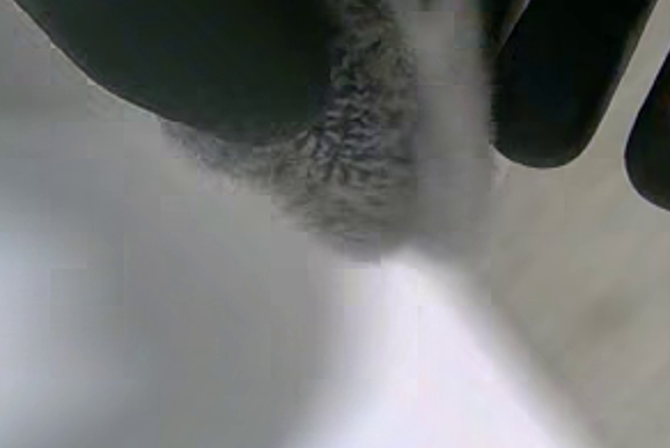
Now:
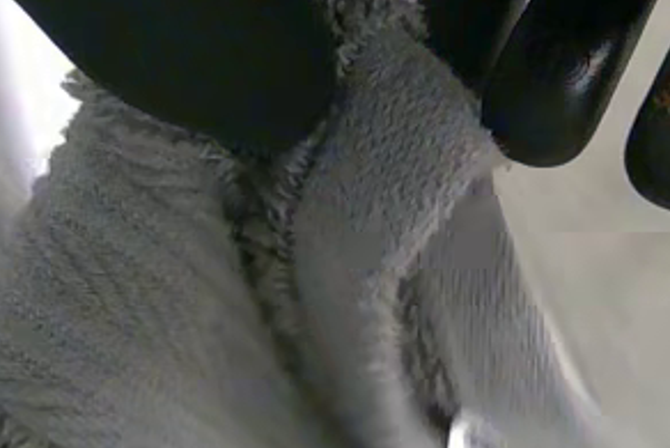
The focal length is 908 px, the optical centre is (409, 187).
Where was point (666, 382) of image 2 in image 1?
[512, 230]
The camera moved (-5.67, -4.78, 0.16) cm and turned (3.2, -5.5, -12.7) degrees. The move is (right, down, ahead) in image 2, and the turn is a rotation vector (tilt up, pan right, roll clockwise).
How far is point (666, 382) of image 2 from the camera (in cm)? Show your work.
In image 1: (512, 230)
Lens distortion: small
Corrected for the turn = (512, 230) rotated by (-3.2, 5.5, 12.7) degrees = (584, 314)
Disparity in x = 584 - 666 = -82 px
Pixels from centre = 584 - 409 = 175 px
Depth = (focal length * move right - pixels from centre * move ahead) / disparity = (908 * (-5.67) - 175 * 0.16) / (-82) = (-5148.36 - 28) / (-82) = -5176.36 / (-82) = 63.1 cm
